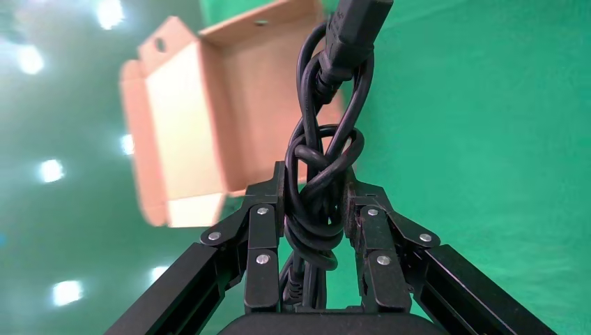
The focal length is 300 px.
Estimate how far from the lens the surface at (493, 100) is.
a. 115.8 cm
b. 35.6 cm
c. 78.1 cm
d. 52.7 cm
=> b.
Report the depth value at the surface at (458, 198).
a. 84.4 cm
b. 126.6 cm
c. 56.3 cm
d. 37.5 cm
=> d.
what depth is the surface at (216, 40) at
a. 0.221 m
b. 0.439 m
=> b.
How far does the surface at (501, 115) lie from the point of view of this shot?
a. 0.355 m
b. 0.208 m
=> a.
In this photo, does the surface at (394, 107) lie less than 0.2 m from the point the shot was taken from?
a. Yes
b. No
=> b.
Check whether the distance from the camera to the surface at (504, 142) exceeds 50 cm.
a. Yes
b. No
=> b.
